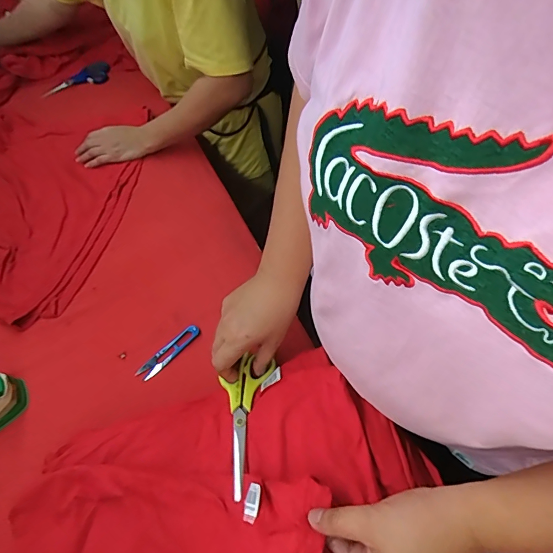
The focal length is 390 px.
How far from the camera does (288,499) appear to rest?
0.368m

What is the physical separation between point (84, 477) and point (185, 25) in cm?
65.4

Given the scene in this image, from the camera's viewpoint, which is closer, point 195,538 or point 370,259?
point 370,259

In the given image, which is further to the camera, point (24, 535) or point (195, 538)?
point (24, 535)

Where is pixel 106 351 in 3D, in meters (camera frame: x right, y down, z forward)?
(-0.247, 0.109, 0.570)

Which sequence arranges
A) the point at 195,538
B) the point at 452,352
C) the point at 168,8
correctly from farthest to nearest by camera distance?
the point at 168,8 > the point at 195,538 > the point at 452,352

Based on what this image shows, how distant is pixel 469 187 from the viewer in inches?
7.31

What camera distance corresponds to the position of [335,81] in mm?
230

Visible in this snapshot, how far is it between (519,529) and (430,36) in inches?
12.69

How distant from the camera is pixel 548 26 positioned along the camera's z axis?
141mm

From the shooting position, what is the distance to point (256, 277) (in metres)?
0.478

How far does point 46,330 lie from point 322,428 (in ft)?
1.473

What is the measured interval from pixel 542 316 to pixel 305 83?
302mm

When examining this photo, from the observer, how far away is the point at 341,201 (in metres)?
0.246

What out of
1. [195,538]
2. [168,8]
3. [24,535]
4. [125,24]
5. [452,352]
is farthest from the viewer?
[125,24]

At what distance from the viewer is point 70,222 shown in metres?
0.714

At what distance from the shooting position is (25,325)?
602 mm

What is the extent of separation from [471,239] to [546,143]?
0.053 metres

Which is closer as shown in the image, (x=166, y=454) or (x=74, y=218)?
(x=166, y=454)

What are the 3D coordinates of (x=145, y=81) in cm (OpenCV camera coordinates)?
(-33.3, -49.6, 100.1)

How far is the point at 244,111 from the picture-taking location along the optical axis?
863mm

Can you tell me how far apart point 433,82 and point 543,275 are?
0.326ft

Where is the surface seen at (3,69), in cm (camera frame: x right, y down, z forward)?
(-65.3, -49.3, 93.7)
